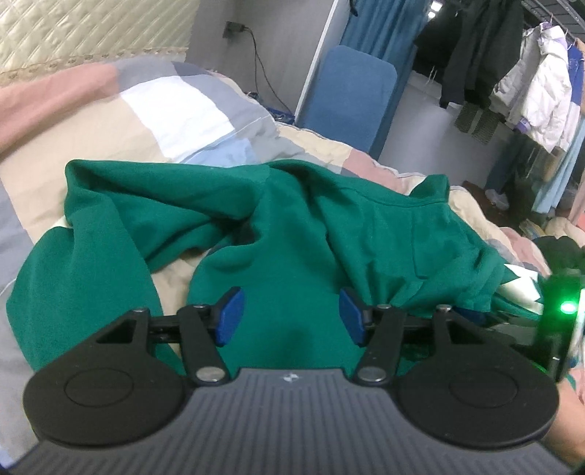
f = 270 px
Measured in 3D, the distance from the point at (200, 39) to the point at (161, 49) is 33 centimetres.
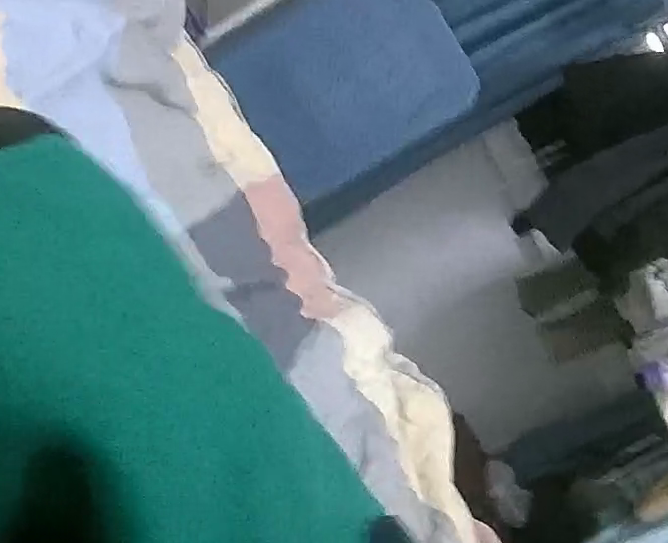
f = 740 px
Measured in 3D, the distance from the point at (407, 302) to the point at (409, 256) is 18 centimetres.
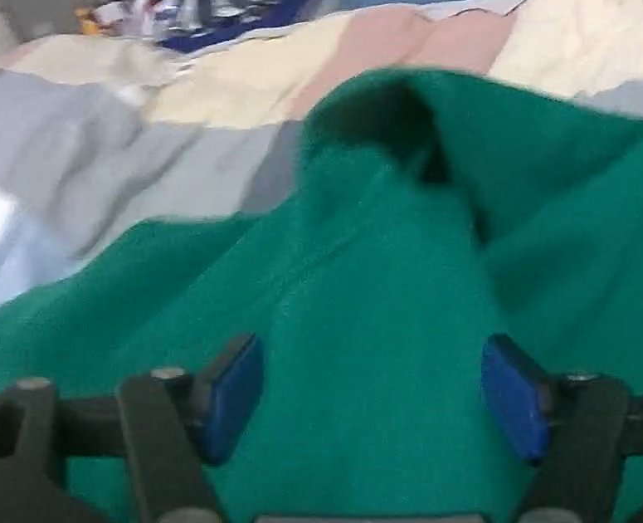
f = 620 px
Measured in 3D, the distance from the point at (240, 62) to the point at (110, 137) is 16 centimetres.
